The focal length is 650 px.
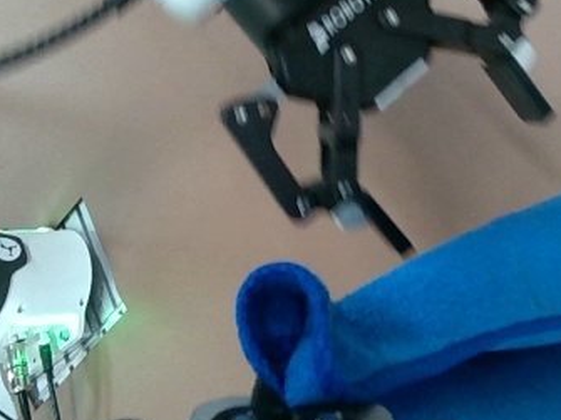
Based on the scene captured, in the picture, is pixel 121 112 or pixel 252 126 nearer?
pixel 252 126

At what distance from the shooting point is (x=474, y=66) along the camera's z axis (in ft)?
1.92

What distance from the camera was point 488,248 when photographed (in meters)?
0.17

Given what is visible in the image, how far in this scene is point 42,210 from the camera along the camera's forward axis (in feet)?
3.34

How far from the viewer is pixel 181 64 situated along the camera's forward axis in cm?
85.9

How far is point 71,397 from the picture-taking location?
91.2cm

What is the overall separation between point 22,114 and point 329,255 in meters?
0.67

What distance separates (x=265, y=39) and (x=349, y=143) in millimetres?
57

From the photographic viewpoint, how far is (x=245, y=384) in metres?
0.72

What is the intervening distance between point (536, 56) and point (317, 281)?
48.2cm

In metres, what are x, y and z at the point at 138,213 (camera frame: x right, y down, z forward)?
(-0.183, 0.002, 0.873)

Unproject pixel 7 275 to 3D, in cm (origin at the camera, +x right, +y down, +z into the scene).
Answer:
(-31.8, 7.4, 80.7)

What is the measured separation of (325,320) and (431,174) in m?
0.48

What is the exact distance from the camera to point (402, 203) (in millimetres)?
619

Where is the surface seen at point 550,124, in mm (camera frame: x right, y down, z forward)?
(231, -73, 532)

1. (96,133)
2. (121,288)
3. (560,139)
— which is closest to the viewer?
(560,139)

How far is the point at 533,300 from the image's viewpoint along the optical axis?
0.17 meters

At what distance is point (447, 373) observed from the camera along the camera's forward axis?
6.69 inches

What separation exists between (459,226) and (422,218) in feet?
0.13

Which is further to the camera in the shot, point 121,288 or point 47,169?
point 47,169

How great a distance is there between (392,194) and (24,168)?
68.2cm

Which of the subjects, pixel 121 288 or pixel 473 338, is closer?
pixel 473 338

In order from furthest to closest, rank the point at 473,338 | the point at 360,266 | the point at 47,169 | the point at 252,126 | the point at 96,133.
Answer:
the point at 47,169
the point at 96,133
the point at 360,266
the point at 252,126
the point at 473,338
